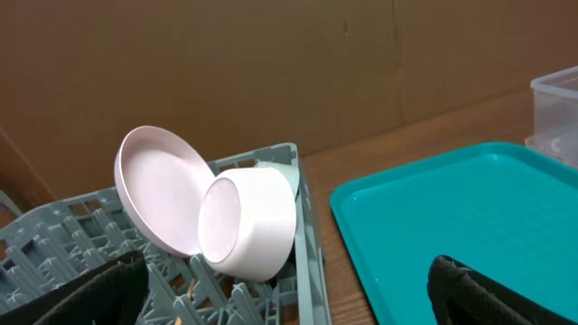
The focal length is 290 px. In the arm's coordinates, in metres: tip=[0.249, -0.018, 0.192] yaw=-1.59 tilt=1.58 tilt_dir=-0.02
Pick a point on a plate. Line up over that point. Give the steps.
Plate: pixel (154, 195)
Where the gripper would land: below the image
Offset right in the image ≈ -0.194 m
Offset up in the image ≈ 0.238 m
Image right, in the arm's axes = (cos(yaw), sin(yaw)) = (cos(-1.59), sin(-1.59)) = (-0.019, -1.000)
Image up, in the arm's axes = (-sin(yaw), cos(yaw)) = (1.000, -0.019)
Move = offset right × image right + offset up × image up = -0.194 × (-0.019, -1.000) + 0.238 × (1.000, -0.019) = (0.242, 0.189) m
Goal = tip + move = (0.249, -0.018) + (0.242, 0.189) = (0.491, 0.171) m
Distance to move = √(0.242² + 0.189²) = 0.307 m
Lined up before the move (within 0.02 m)? 0.307 ≥ 0.02, so no
